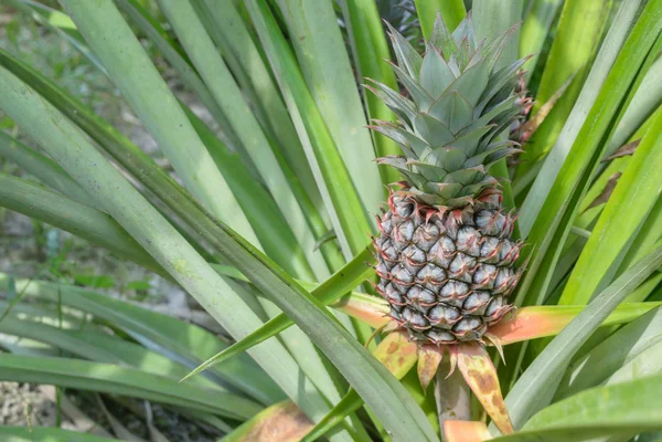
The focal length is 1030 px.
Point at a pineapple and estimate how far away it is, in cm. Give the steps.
Location: (448, 188)
Edge pixels: (444, 343), (468, 16)
Size in the image = √((468 − 444)² + (343 − 16)²) = 328 px
Physical size ≈ 26.0 cm
Depth = focal length × physical size ÷ size in the image = 1030 × 26.0 ÷ 328 = 81.6 cm
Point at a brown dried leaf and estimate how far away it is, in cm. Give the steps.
Location: (484, 383)
Edge pixels: (465, 344), (509, 433)
Size in the image = √((509 − 465)² + (433 − 344)²) = 99 px
Physical size ≈ 8.1 cm
Depth = focal length × physical size ÷ size in the image = 1030 × 8.1 ÷ 99 = 84.3 cm
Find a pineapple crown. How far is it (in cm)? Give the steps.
Location: (450, 115)
Edge pixels: (446, 206), (468, 16)
Size in the image = √((468 − 446)² + (206 − 16)²) = 191 px
Physical size ≈ 14.9 cm
Depth = focal length × physical size ÷ size in the image = 1030 × 14.9 ÷ 191 = 80.4 cm
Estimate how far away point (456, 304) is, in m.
0.828
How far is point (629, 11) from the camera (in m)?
0.832
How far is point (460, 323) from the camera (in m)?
0.840
